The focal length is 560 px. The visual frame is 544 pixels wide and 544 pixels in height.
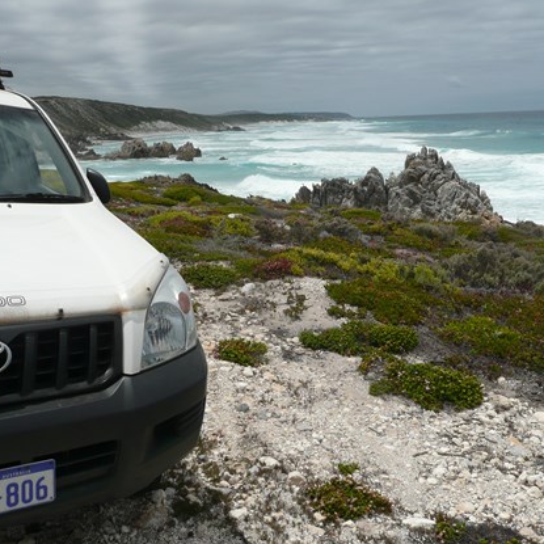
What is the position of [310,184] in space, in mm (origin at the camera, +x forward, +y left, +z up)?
(52814, -3588, 8287)

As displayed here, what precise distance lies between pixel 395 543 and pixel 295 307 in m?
4.61

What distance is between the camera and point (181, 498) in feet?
13.2

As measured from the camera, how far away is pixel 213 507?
3969mm

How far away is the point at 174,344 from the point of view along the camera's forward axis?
3198 millimetres

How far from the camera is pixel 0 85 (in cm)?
590

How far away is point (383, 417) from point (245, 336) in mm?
2362

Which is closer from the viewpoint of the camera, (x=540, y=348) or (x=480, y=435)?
(x=480, y=435)

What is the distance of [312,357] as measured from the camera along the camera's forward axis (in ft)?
22.4

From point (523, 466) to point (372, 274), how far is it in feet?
19.6

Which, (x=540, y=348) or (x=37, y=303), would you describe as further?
(x=540, y=348)

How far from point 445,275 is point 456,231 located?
11.4 metres

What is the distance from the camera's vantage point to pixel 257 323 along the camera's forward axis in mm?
7791

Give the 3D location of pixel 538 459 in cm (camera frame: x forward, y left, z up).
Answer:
(496, -233, -164)

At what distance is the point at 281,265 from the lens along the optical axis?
32.5ft

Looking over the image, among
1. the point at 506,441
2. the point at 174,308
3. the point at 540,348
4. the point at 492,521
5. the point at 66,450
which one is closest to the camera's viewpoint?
the point at 66,450

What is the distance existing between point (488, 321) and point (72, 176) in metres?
5.88

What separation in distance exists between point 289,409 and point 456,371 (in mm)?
2162

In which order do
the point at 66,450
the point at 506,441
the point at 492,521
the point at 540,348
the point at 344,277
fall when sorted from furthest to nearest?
1. the point at 344,277
2. the point at 540,348
3. the point at 506,441
4. the point at 492,521
5. the point at 66,450

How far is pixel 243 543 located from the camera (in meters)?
3.69

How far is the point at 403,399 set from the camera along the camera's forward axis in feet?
19.3

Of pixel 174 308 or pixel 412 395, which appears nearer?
pixel 174 308

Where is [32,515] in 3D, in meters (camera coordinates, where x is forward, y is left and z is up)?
(2.66, 1.11, -1.13)
